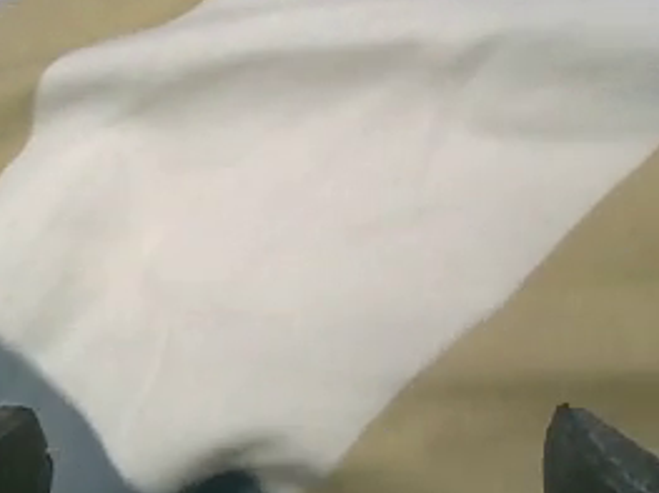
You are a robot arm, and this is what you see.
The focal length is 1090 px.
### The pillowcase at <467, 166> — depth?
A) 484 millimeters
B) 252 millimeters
B)

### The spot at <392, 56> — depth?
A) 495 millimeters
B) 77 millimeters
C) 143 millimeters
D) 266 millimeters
D)

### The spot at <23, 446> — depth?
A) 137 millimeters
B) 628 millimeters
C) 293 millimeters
A)

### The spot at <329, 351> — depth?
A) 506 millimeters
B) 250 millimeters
B)

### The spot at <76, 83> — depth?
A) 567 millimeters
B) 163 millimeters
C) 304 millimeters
C)

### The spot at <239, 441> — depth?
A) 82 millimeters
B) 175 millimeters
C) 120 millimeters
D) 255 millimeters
D)

